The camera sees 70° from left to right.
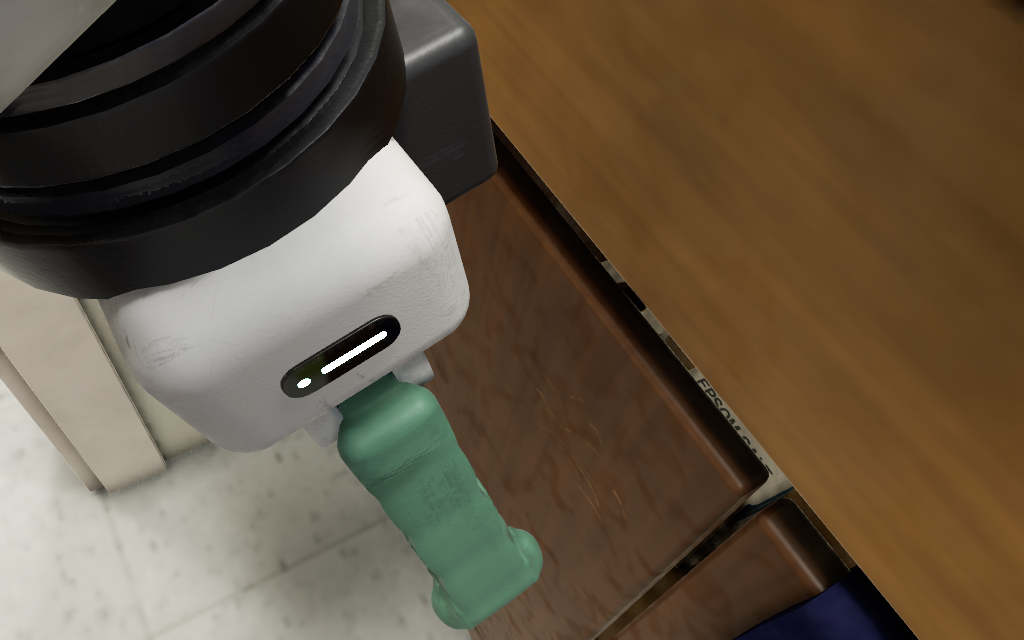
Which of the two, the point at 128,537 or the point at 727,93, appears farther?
the point at 128,537

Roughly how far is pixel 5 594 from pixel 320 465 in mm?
309

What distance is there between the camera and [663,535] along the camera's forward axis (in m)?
0.311

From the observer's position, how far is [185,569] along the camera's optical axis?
730mm

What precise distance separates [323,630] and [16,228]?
0.716 m

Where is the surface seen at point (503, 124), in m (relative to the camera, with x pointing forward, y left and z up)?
(0.301, 0.004, 0.081)

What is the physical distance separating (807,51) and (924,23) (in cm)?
2.8

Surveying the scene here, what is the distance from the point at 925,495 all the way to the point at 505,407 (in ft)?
0.830

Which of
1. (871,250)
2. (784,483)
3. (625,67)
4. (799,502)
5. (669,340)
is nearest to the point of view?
(871,250)

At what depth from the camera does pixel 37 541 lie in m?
0.724

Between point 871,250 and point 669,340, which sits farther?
point 669,340

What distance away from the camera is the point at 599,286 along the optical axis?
299 mm

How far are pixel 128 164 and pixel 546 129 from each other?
21.0 centimetres

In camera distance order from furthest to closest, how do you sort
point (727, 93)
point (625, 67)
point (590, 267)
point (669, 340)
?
1. point (669, 340)
2. point (590, 267)
3. point (625, 67)
4. point (727, 93)

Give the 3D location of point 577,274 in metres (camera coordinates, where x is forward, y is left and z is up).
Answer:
(0.302, -0.027, 0.019)

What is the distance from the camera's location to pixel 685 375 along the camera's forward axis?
0.280 m

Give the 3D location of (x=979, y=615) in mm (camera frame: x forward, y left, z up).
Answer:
(185, -118, -75)

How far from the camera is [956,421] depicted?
17.1cm

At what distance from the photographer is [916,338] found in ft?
0.565

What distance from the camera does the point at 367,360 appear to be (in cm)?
11.1

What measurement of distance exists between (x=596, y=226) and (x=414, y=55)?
16.4cm

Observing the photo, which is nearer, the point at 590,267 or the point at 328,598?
the point at 590,267

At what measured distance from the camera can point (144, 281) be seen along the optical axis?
0.093 m
